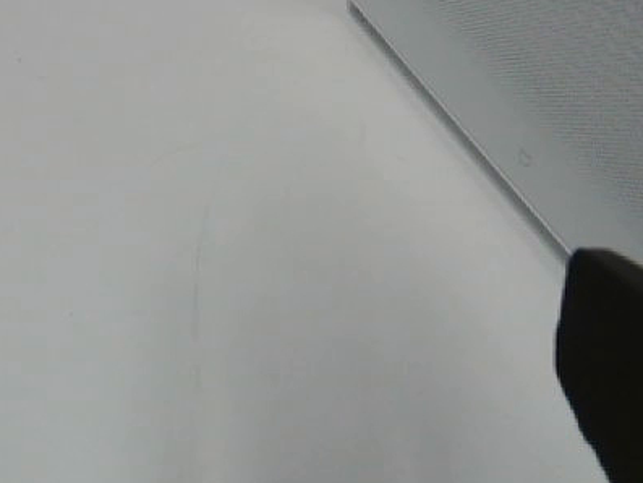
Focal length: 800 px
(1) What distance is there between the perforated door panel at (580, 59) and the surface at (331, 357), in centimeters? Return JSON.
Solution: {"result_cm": 18.3}
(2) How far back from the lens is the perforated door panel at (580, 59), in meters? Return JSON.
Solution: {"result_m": 0.372}
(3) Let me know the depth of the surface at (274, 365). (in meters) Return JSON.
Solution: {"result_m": 0.397}
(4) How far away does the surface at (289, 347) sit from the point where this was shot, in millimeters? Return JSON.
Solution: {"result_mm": 402}
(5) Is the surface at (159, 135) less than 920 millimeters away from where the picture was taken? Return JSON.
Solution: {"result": true}
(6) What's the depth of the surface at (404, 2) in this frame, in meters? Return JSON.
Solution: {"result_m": 0.486}
